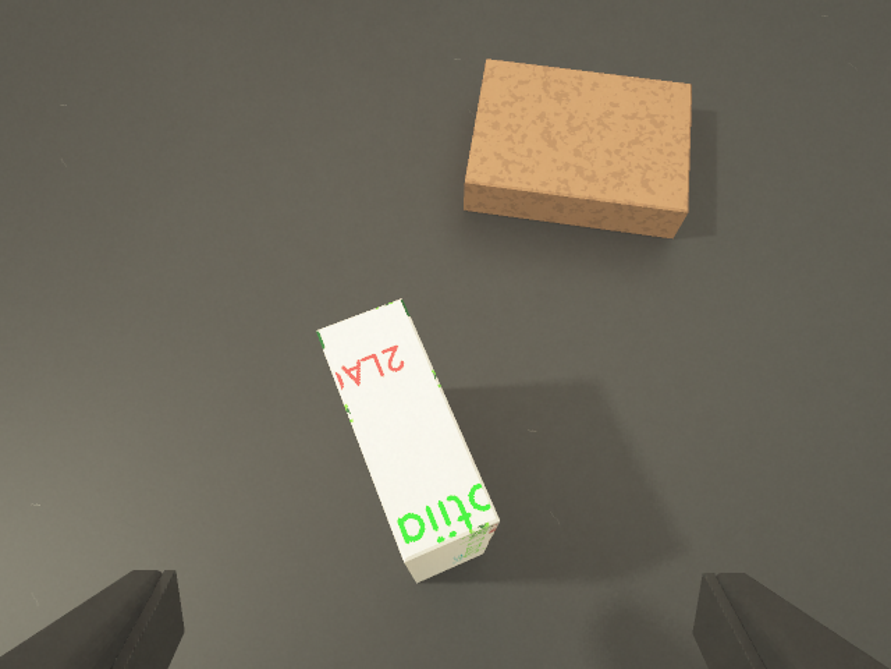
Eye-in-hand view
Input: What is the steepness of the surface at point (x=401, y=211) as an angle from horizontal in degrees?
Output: 0
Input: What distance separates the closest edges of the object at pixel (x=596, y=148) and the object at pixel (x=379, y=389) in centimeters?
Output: 8.3
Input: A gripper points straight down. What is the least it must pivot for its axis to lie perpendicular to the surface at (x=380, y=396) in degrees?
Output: 0
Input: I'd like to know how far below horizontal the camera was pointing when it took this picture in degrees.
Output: 67
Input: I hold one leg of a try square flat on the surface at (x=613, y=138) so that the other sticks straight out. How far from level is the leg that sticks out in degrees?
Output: 90
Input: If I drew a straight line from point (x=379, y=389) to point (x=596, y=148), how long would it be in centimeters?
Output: 15.9
